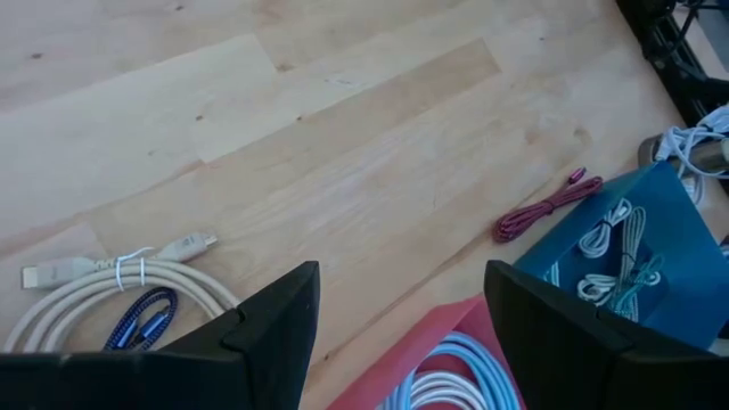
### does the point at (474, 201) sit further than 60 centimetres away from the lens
No

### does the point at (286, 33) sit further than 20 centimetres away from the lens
Yes

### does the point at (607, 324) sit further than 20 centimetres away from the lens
No

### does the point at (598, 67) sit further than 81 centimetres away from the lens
No

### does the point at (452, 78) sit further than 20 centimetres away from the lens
Yes

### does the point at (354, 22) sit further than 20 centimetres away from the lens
Yes

